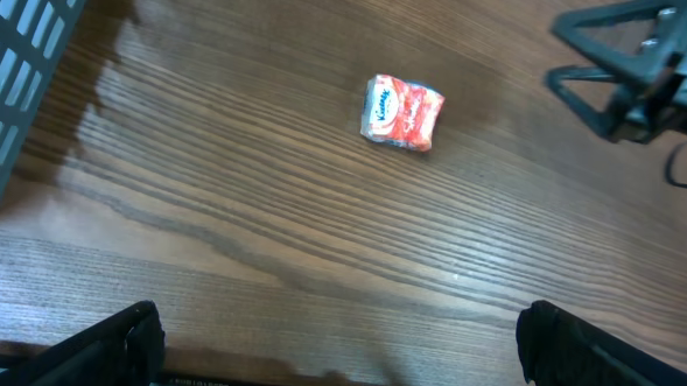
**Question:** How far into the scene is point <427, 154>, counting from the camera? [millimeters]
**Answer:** 376

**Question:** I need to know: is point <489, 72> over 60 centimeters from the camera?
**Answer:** No.

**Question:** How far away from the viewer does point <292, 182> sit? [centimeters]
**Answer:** 33.4

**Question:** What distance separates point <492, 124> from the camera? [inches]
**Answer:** 15.8

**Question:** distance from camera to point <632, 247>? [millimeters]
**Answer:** 467

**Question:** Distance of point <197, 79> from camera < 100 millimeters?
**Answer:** No.

